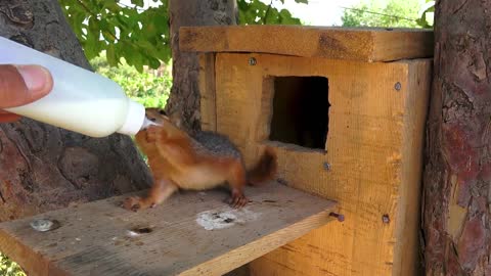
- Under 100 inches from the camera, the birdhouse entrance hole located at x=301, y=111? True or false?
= true
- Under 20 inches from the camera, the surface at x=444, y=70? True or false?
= false
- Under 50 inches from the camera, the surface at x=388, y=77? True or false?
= true
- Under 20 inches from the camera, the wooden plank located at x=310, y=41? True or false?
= false
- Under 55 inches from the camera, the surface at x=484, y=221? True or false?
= true
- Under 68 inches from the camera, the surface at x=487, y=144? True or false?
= true
